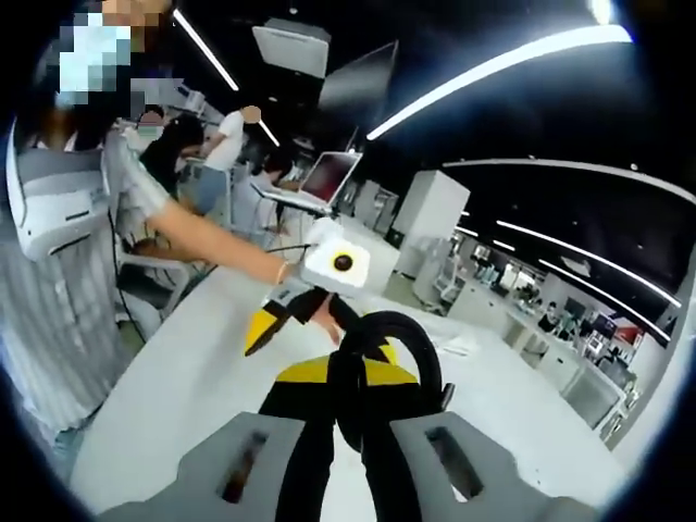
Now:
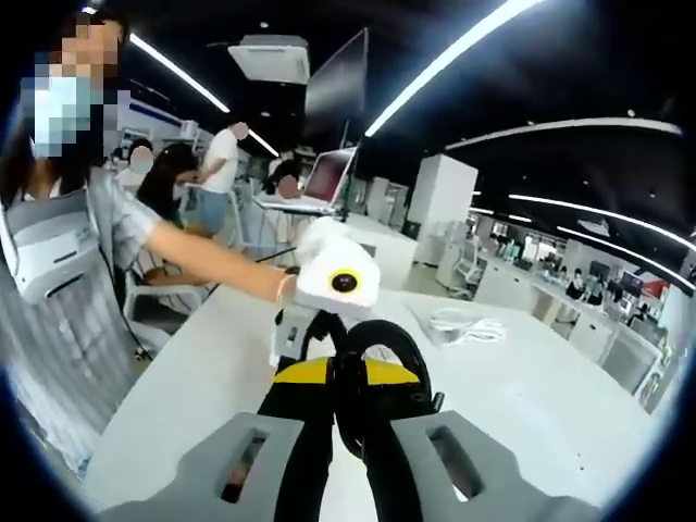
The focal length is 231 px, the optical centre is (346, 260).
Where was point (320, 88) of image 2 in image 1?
[338, 88]
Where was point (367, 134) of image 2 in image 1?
[368, 137]
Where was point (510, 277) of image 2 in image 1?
[485, 301]
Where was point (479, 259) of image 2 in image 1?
[457, 278]
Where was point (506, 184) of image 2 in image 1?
[495, 210]
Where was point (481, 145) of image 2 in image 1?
[478, 168]
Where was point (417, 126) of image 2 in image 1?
[419, 139]
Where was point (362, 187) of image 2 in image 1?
[353, 188]
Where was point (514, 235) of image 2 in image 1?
[495, 260]
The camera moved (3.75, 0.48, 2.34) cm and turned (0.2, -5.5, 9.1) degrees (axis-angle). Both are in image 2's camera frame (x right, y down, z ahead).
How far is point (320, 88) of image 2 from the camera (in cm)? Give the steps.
Match in image 1: (338, 88)
Lens distortion: too large to triangulate
Depth by eye ≈ 82.5 cm
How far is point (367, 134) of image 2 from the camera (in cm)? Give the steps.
Match in image 1: (368, 137)
Lens distortion: too large to triangulate
Depth by eye ≈ 450.2 cm
